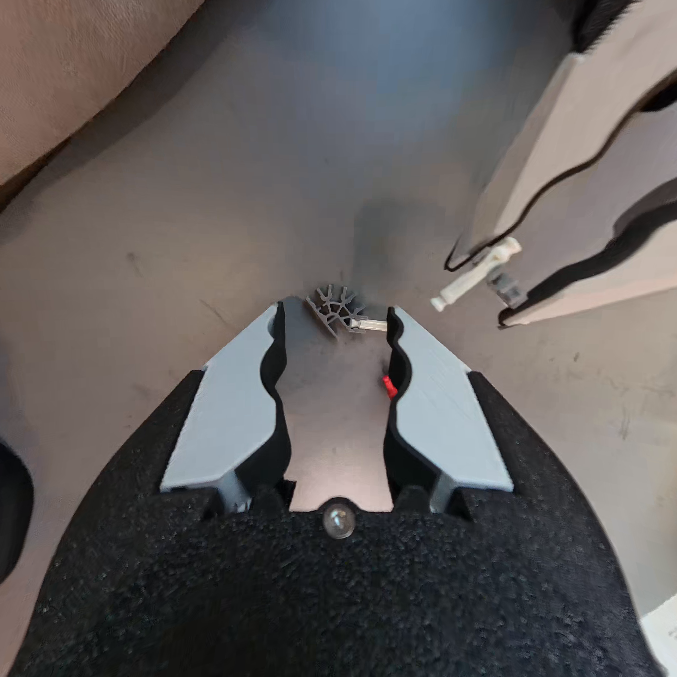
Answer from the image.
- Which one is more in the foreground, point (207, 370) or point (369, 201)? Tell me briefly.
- Looks like point (207, 370).
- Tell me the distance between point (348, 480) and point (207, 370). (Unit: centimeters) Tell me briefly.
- About 13.6 cm, straight-line.
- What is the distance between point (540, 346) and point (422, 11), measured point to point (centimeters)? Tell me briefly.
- Around 18.2 cm.
